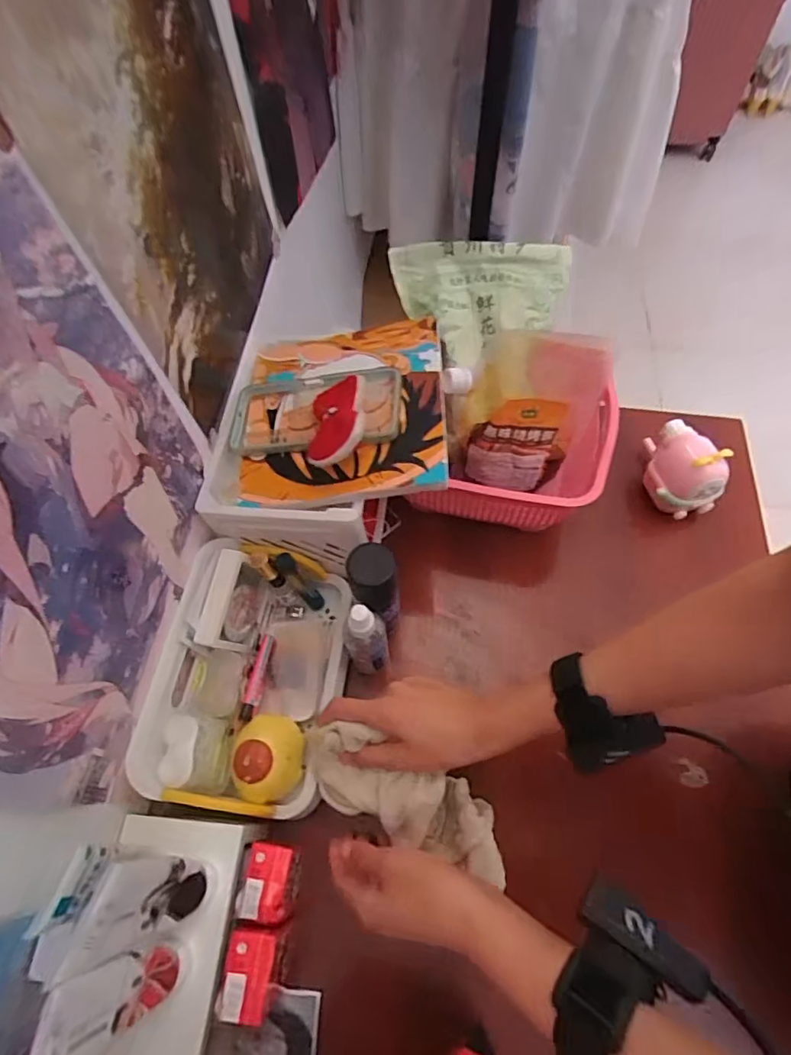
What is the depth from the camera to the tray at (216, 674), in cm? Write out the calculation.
Opposite edges: (234, 540), (173, 804)
Actual span across the line of sight ≈ 24.8 cm
Apparent span = √((234 - 173)² + (804 - 540)²) = 271 px
Focal length ≈ 530 px
Depth = focal length × actual span / apparent span = 530 × 24.8 / 271 = 48.5 cm
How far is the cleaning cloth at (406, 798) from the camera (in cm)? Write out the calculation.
Opposite edges: (307, 747), (499, 849)
Actual span across the line of sight ≈ 17.7 cm
Apparent span = √((499 - 307)² + (849 - 747)²) = 217 px
Depth = focal length × actual span / apparent span = 530 × 17.7 / 217 = 43.2 cm
